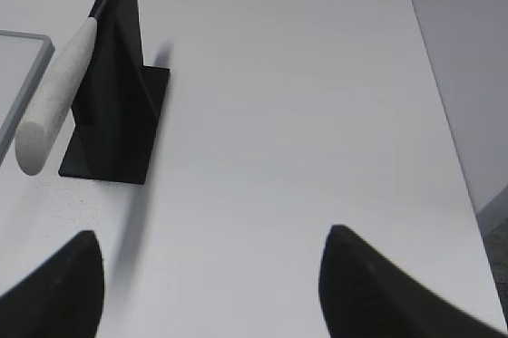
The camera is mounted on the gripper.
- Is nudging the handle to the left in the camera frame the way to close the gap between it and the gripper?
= no
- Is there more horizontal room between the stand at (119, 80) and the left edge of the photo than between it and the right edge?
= no
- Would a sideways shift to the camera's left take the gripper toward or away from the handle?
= toward
